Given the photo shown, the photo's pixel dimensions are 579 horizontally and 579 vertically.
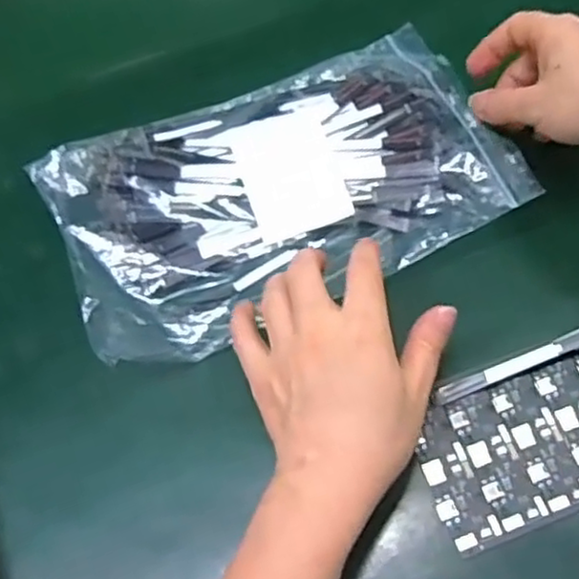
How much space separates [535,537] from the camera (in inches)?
10.82

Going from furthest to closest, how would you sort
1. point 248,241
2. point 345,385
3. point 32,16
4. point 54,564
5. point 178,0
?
1. point 178,0
2. point 32,16
3. point 248,241
4. point 54,564
5. point 345,385

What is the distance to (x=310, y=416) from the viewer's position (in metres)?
0.264

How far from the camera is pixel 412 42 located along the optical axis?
412 millimetres

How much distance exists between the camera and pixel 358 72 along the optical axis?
414mm

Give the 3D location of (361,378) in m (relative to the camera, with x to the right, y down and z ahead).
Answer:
(0.028, 0.035, 0.263)

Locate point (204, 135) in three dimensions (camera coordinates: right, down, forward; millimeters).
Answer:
(-46, -85, 399)

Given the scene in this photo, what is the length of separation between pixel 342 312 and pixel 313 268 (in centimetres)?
2.4

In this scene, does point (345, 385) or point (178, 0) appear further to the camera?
point (178, 0)

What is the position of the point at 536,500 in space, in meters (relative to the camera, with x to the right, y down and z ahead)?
(0.108, 0.092, 0.283)

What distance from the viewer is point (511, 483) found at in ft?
0.944

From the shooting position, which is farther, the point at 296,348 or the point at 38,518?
the point at 38,518

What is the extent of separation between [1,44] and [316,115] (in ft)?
3.384

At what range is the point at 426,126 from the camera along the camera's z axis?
0.367 meters

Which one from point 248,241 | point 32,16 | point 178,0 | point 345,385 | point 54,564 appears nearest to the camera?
point 345,385

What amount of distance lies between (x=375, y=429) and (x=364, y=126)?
7.37 inches

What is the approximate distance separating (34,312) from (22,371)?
0.032m

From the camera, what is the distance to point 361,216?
36.1cm

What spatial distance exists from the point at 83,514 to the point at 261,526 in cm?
9.7

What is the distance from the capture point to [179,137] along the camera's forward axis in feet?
1.317

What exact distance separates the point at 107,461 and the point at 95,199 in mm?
138

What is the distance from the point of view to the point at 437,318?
0.964ft
